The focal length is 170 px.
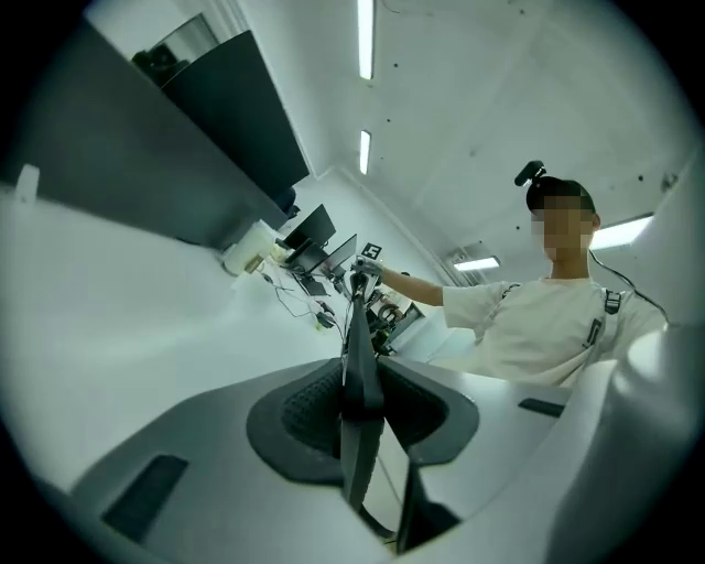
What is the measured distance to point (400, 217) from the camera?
439.1 cm

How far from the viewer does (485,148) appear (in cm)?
162.8

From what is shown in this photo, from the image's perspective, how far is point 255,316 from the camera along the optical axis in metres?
0.41

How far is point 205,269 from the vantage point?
14.18 inches

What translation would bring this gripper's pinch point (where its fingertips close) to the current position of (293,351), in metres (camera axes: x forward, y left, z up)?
(0.328, 0.183, -0.158)

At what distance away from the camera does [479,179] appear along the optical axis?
2102 mm

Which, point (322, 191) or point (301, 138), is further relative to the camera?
point (322, 191)

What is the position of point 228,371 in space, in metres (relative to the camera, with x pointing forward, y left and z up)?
(0.229, 0.222, -0.165)

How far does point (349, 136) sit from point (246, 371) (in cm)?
463.5

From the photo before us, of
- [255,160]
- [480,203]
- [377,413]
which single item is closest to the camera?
[377,413]

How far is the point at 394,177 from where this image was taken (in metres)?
3.67

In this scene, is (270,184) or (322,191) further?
(322,191)

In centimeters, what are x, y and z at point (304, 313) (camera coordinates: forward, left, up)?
(71.5, 22.4, -15.7)

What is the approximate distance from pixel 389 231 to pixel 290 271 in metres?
3.71

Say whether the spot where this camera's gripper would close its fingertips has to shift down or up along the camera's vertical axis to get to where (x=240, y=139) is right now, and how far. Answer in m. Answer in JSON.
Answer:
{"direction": "up", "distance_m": 0.441}

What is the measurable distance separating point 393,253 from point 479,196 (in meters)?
2.32

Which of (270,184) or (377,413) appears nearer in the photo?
(377,413)

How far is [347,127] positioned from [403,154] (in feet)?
4.83

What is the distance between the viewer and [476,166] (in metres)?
1.98

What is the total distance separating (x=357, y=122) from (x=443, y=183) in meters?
2.21

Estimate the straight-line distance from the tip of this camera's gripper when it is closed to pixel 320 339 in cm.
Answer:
57.8

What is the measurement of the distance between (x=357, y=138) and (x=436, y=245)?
347.5cm

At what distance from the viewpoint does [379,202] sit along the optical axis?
4.33 m

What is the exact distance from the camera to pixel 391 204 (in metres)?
4.40

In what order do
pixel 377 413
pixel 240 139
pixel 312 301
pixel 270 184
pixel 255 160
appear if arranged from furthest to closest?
pixel 312 301, pixel 270 184, pixel 255 160, pixel 240 139, pixel 377 413

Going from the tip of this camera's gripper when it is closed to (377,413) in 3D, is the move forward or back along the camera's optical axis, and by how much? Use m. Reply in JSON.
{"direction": "back", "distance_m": 0.022}

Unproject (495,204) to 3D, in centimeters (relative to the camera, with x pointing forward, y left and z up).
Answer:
(221.5, -240.0, 126.7)
